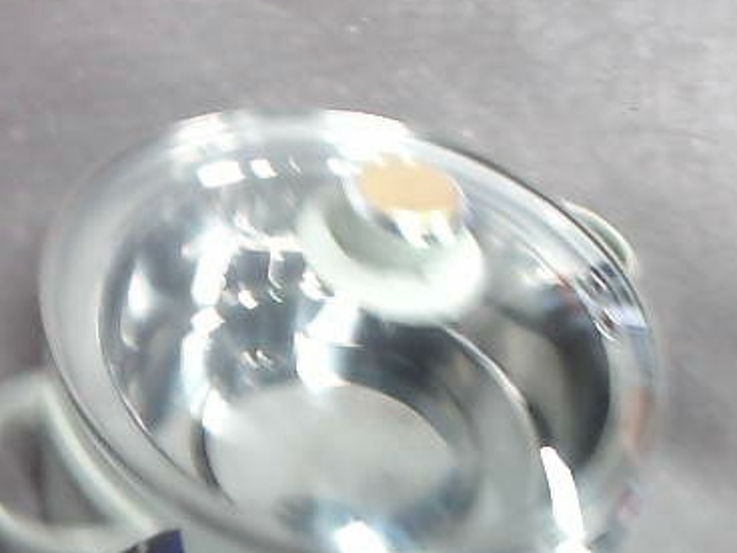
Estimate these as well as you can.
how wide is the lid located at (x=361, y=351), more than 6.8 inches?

yep

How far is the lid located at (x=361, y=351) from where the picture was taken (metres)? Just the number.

0.489

